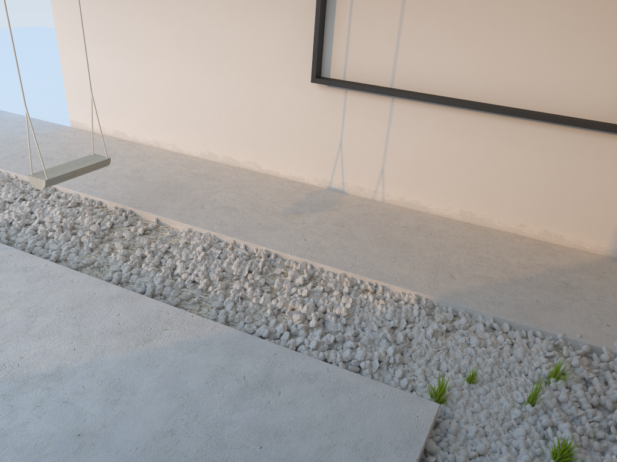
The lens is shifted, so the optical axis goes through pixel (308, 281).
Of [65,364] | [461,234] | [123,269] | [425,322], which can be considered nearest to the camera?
[65,364]

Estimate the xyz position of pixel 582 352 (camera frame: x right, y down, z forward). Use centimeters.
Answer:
(126, 33, 245)

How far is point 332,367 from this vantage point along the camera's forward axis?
2132mm

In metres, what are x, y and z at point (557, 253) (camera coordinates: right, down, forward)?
(1.55, -0.17, 3.30)

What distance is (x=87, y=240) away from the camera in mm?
3084

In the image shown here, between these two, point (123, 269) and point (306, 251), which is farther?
point (306, 251)

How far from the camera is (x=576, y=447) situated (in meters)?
1.91

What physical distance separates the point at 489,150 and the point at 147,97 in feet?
8.98

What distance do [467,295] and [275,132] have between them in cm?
199

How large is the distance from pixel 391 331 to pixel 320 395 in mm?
690

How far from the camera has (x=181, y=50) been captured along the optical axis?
402 centimetres

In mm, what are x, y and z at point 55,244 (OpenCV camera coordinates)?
(-1427, -207, 2995)

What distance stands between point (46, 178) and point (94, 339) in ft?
3.58

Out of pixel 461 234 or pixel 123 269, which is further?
pixel 461 234

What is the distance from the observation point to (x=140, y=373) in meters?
2.02

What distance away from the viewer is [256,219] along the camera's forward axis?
344 cm

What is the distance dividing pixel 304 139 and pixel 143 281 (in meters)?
1.74

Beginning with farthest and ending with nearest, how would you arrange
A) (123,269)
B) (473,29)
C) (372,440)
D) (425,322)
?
(473,29)
(123,269)
(425,322)
(372,440)

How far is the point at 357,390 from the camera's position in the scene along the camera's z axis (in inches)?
79.6

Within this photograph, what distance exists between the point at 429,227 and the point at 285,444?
7.05 ft

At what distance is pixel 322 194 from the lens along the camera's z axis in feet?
12.7

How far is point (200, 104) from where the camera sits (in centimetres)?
415

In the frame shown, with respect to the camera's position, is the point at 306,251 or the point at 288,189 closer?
the point at 306,251
